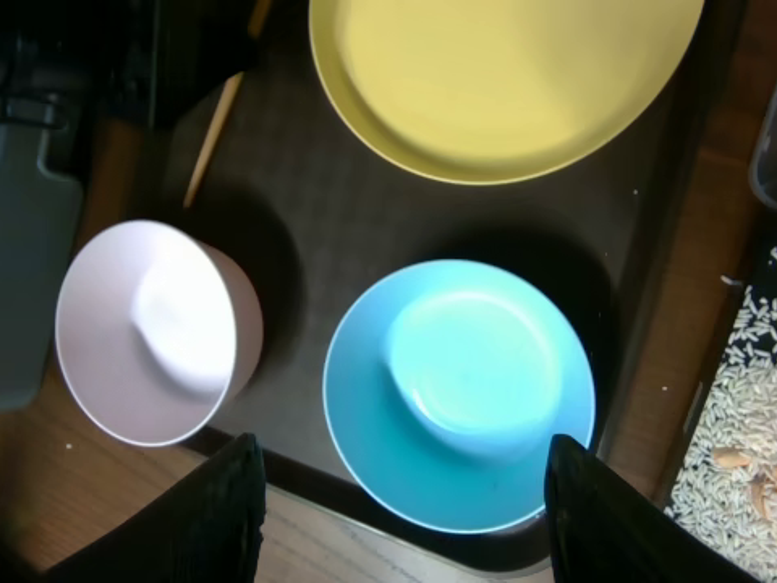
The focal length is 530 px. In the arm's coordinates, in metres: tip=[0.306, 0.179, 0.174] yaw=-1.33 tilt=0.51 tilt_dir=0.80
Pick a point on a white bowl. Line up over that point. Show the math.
White bowl: at (161, 316)
Where the gripper would land: (499, 361)
Offset right in the picture ≈ -0.207 m
Offset up in the picture ≈ 0.017 m
Picture right, in the arm's axes = (cos(yaw), sin(yaw)) = (cos(-1.33), sin(-1.33)) = (0.238, -0.971)
Picture up, in the arm's axes = (-sin(yaw), cos(yaw)) = (0.971, 0.238)
Move = offset right × picture right + offset up × picture up = -0.207 × (0.238, -0.971) + 0.017 × (0.971, 0.238) = (-0.033, 0.205) m
New position = tip + move = (0.306, 0.179) + (-0.033, 0.205) = (0.273, 0.384) m
Distance to move = √((-0.033)² + 0.205²) = 0.208 m
Lined up before moving (within 0.02 m)? 0.208 ≥ 0.02, so no
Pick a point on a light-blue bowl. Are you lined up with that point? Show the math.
Light-blue bowl: at (458, 381)
Where the gripper would land: (499, 361)
Offset right in the picture ≈ -0.020 m
Offset up in the picture ≈ -0.011 m
Picture right, in the arm's axes = (cos(yaw), sin(yaw)) = (cos(-1.33), sin(-1.33)) = (0.238, -0.971)
Picture up, in the arm's axes = (-sin(yaw), cos(yaw)) = (0.971, 0.238)
Move = offset right × picture right + offset up × picture up = -0.020 × (0.238, -0.971) + (-0.011) × (0.971, 0.238) = (-0.015, 0.017) m
New position = tip + move = (0.306, 0.179) + (-0.015, 0.017) = (0.291, 0.196) m
Distance to move = √((-0.015)² + 0.017²) = 0.023 m
Lined up (within 0.02 m)? 0.023 ≥ 0.02, so no
